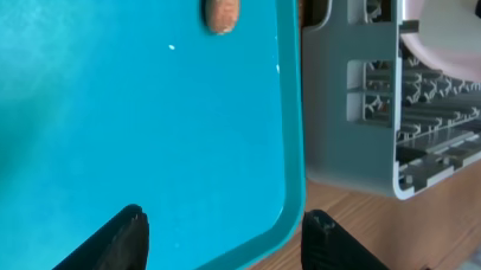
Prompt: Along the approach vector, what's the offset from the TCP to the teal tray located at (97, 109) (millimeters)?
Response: approx. 168 mm

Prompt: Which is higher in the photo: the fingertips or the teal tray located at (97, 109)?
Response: the teal tray located at (97, 109)

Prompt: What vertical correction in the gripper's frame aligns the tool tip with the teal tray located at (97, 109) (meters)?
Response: down by 0.062 m

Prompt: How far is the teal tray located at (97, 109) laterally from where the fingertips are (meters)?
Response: left by 0.091 m

